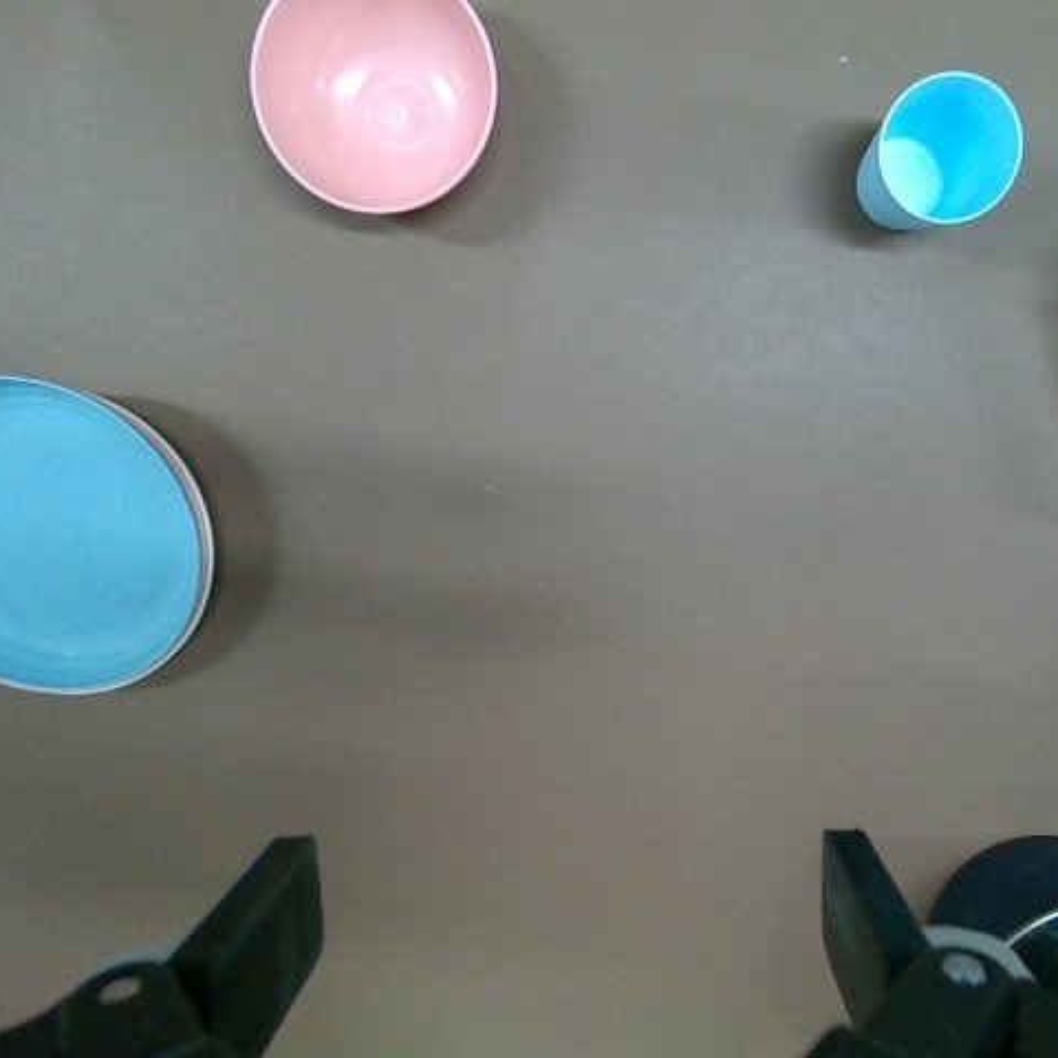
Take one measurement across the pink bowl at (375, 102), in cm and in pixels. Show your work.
Real span ≈ 13.2 cm
Edge pixels: (254, 108), (494, 108)
Span in the image = 494 − 254 = 240 px
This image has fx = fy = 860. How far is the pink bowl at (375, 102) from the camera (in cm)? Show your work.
Distance from the camera = focal length × real span ÷ span in the image = 860 × 13.2 ÷ 240 = 47.3 cm
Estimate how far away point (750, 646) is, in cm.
57.3
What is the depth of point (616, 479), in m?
0.553
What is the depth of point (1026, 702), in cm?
58.2
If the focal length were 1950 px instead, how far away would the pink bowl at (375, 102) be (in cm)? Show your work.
Distance from the camera = focal length × real span ÷ span in the image = 1950 × 13.2 ÷ 240 = 107.2 cm
